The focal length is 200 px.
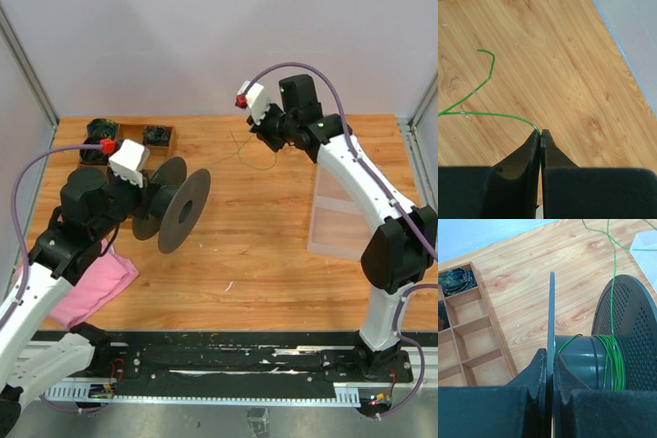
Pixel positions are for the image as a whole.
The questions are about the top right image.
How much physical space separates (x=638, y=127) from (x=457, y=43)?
42.3 cm

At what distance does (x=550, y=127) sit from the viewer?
39.2 cm

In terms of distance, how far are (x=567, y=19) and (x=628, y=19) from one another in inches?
4.79

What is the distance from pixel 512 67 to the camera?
37.3 centimetres

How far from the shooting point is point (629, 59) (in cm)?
44.4

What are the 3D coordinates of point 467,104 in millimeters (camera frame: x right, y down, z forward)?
(-141, -9, 346)

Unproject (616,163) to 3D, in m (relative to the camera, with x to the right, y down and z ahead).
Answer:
(0.155, 0.122, 0.437)

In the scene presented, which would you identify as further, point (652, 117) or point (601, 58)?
point (652, 117)

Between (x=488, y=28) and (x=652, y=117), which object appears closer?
(x=488, y=28)

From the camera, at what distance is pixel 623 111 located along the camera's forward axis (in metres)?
0.448

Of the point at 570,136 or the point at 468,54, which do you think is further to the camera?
the point at 570,136

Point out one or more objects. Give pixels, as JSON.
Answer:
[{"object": "green cable", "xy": [495, 114]}]

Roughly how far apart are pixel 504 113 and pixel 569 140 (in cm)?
14.3

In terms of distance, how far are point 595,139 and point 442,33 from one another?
35.5 centimetres

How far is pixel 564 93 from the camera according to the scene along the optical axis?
1.325 ft

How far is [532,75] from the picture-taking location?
0.384 m

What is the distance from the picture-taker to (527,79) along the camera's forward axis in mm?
381

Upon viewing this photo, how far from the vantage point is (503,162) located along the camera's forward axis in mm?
87
